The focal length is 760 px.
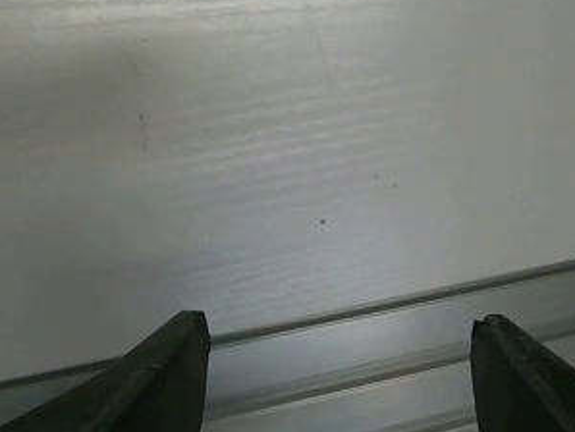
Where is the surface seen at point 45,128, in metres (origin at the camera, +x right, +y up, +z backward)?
(-0.073, 0.027, -0.235)

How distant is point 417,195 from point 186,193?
8.0cm

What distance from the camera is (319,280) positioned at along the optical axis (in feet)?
0.87

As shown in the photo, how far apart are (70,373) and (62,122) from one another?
0.08 metres

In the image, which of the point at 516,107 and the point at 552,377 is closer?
the point at 552,377

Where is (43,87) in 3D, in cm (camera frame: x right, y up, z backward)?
(-7.2, 3.8, -23.2)

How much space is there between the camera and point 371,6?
247 millimetres

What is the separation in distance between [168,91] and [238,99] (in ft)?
0.07

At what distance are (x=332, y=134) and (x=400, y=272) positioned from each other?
0.06 m

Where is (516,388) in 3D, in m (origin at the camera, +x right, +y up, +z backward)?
(0.032, -0.024, -0.105)

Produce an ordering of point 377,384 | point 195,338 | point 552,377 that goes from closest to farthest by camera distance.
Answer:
point 552,377 < point 195,338 < point 377,384

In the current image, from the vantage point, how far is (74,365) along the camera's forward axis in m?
0.25

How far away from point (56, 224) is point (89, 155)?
24 millimetres

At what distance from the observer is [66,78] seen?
9.17 inches

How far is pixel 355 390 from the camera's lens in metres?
0.29

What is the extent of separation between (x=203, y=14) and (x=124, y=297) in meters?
0.09

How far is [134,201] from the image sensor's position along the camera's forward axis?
24.6 centimetres

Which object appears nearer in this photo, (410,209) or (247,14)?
(247,14)

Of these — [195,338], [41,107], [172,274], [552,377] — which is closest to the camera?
[552,377]

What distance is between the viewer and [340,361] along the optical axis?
11.08 inches

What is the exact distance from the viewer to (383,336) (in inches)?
11.14

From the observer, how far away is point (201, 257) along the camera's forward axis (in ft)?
0.84

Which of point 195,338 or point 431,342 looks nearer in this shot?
point 195,338
